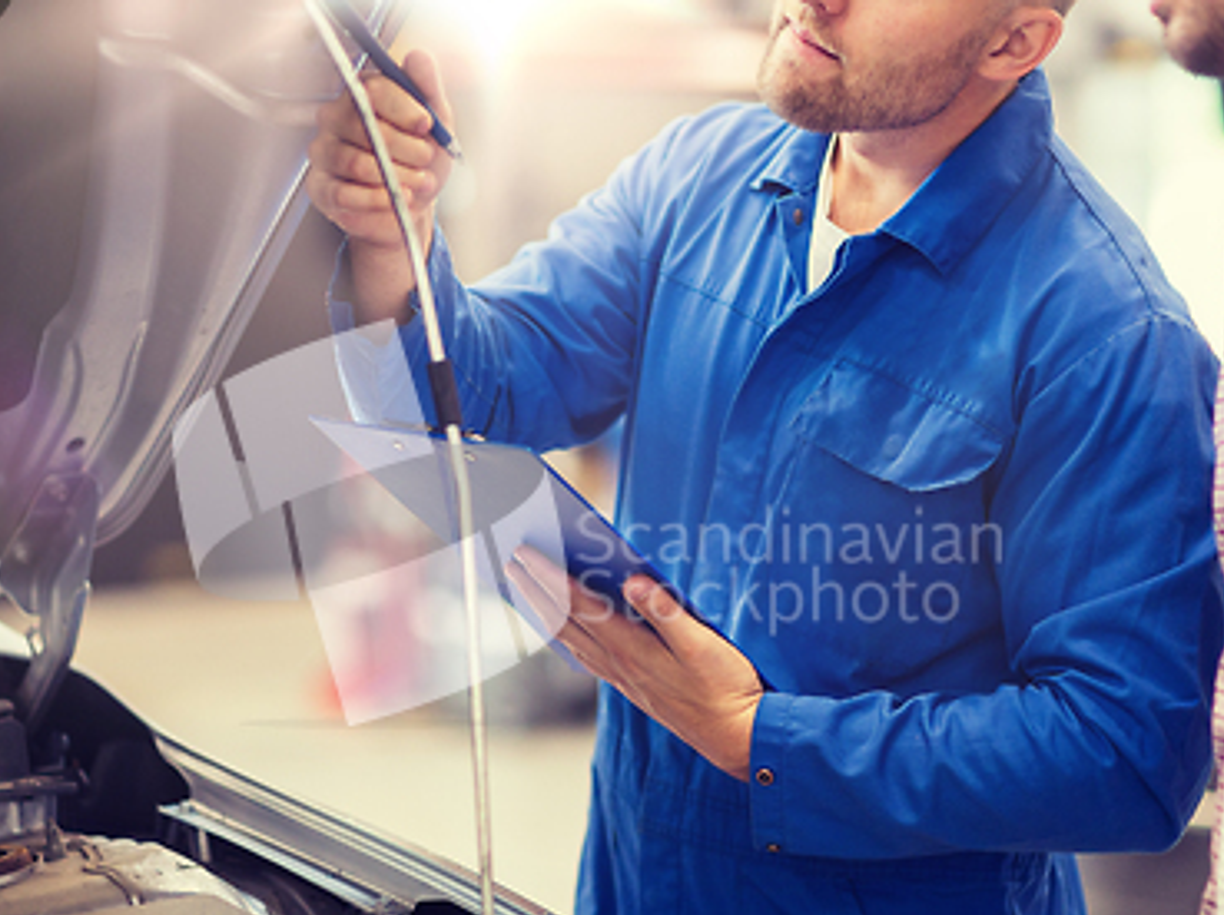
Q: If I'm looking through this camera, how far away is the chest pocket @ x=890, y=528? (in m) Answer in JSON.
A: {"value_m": 1.42}
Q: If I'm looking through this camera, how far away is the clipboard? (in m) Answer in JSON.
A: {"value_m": 1.32}
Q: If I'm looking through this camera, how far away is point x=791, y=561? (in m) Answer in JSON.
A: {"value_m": 1.45}
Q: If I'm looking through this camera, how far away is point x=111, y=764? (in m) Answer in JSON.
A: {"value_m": 1.62}
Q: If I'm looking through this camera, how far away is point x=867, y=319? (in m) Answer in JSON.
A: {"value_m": 1.45}
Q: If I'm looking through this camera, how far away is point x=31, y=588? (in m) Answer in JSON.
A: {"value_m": 1.56}
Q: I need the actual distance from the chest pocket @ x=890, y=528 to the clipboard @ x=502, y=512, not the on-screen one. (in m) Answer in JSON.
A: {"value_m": 0.28}
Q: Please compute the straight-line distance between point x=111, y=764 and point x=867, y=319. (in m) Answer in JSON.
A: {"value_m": 0.68}
